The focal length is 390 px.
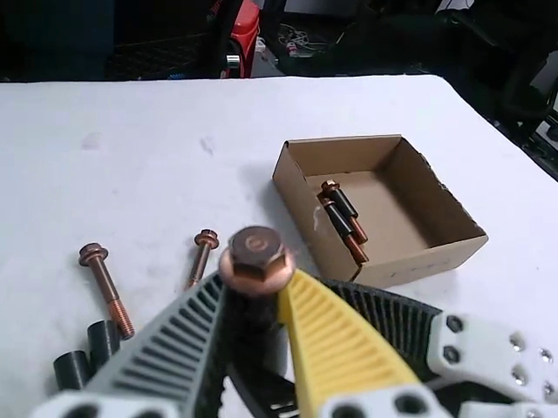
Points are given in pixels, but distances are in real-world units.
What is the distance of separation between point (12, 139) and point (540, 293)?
523mm

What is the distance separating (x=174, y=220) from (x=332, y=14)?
2399 mm

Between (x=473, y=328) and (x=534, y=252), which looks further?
(x=534, y=252)

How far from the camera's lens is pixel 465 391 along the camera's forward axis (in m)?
0.12

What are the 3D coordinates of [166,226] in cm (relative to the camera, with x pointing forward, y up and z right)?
(33.1, -1.5, -9.6)

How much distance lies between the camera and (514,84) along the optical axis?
1.60m

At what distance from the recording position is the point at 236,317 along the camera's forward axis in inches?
4.47

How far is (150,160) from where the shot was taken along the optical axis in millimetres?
375

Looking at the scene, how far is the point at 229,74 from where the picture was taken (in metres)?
0.79

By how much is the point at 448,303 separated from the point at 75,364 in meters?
0.30

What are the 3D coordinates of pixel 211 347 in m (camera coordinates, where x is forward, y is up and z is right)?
(0.092, -0.032, -0.016)

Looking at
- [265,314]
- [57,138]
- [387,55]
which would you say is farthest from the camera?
[387,55]

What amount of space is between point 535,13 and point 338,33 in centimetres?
119.7

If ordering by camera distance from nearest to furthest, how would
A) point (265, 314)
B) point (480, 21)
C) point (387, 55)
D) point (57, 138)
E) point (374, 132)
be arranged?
point (265, 314)
point (57, 138)
point (374, 132)
point (480, 21)
point (387, 55)

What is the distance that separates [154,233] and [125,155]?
0.10 meters

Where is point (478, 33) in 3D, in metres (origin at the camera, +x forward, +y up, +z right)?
(1.498, 0.667, 0.750)

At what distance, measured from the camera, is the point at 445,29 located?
1.67 m

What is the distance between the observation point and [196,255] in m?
0.31

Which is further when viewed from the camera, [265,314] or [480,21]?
[480,21]

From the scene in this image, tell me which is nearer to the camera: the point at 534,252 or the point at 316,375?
the point at 316,375

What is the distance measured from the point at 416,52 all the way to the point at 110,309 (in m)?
1.80

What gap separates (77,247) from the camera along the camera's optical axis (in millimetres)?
297

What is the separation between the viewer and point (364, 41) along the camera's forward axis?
1797mm
